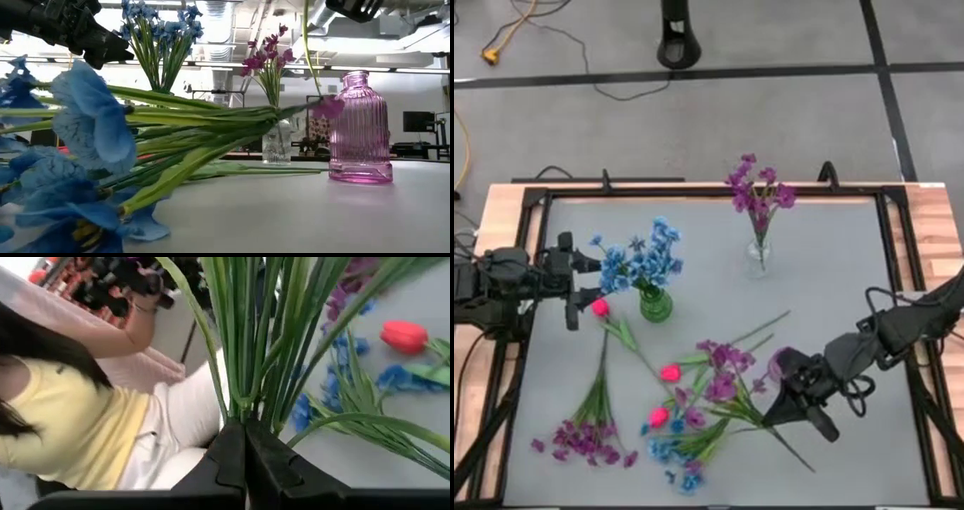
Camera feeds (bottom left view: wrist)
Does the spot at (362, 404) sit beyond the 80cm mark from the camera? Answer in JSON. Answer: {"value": false}
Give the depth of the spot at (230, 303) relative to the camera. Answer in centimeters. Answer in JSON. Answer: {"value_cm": 11.1}
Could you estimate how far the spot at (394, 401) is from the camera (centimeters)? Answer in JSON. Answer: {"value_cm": 29.6}
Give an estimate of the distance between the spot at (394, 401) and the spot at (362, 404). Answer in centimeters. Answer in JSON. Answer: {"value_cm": 3.0}
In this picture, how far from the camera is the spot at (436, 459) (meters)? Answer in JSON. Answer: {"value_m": 0.246}
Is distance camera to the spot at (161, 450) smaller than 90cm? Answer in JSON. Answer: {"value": true}
